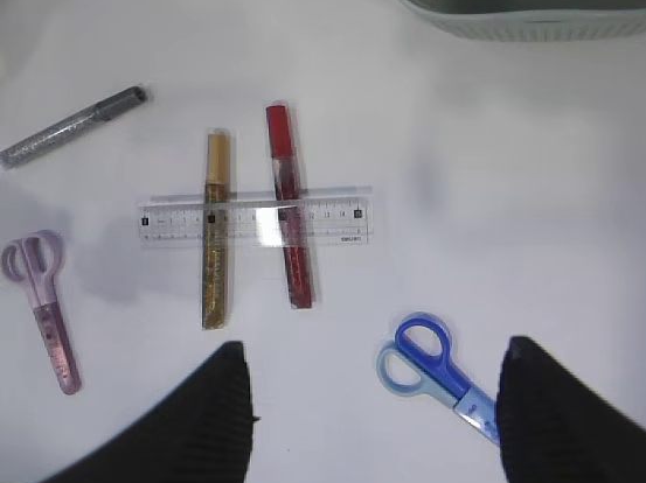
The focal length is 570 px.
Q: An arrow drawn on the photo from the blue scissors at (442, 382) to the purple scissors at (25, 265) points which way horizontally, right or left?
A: Left
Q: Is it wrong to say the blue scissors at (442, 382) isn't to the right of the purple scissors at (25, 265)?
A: Yes
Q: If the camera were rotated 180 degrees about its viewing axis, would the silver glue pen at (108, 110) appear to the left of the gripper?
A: No
